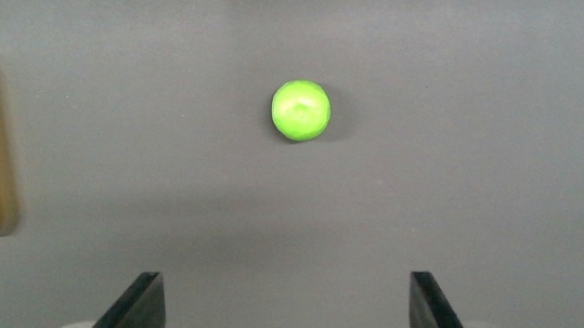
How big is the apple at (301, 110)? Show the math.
Physical size ≈ 7.8 cm
Edge pixels: (301, 79), (301, 141)
Size in pixels = 141 − 79 = 62 px
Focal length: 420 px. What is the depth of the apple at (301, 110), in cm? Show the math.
Distance from the camera = focal length × physical size ÷ size in pixels = 420 × 7.8 ÷ 62 = 52.8 cm
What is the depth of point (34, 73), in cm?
58.6
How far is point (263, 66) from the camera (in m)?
0.578
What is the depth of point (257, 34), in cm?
57.2
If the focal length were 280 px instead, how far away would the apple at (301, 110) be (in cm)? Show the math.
Distance from the camera = focal length × physical size ÷ size in pixels = 280 × 7.8 ÷ 62 = 35.2 cm
